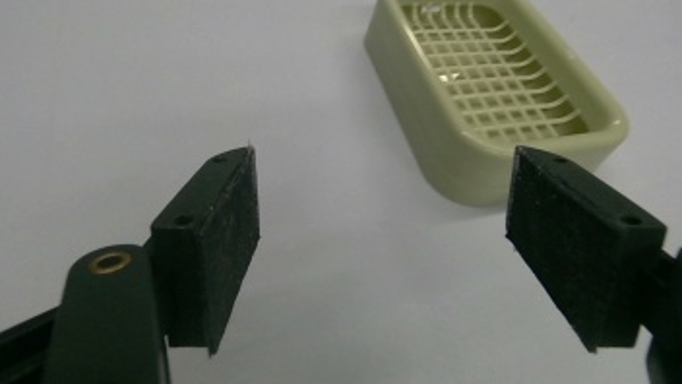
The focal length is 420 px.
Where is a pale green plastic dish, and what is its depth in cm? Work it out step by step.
Position in the image: (491, 88)
Edge pixels: (397, 117), (563, 42)
Apparent span = sqrt((563 - 397)^2 + (117 - 42)^2) = 182 px
True span: about 9.2 cm
Distance from the camera = focal length * true span / apparent span = 420 * 9.2 / 182 = 21.2 cm
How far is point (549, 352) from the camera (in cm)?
14.3
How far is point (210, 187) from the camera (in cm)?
8.2
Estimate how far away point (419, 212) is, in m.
0.171
